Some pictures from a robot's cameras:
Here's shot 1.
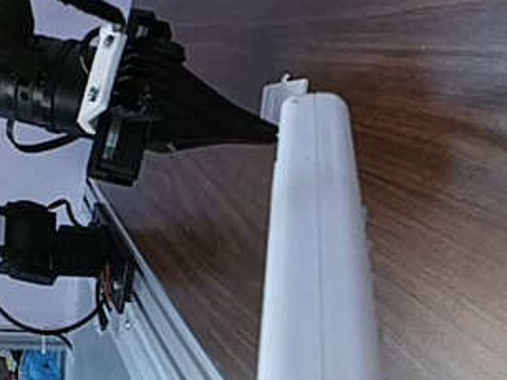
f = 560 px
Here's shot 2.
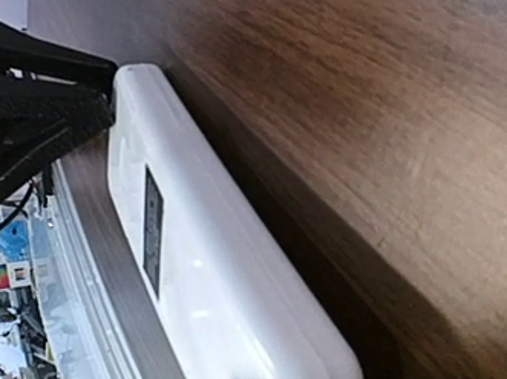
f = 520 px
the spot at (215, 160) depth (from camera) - 126 mm
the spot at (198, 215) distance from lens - 110 mm
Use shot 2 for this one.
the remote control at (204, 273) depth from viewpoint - 103 mm
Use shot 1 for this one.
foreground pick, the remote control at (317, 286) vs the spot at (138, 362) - The remote control at (317, 286)
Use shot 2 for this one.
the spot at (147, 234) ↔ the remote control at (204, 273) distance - 46 mm
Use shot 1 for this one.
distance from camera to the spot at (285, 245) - 87 mm
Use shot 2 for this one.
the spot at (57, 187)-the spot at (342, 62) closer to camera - The spot at (342, 62)
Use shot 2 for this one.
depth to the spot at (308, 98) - 100 mm
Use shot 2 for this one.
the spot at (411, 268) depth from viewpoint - 82 mm
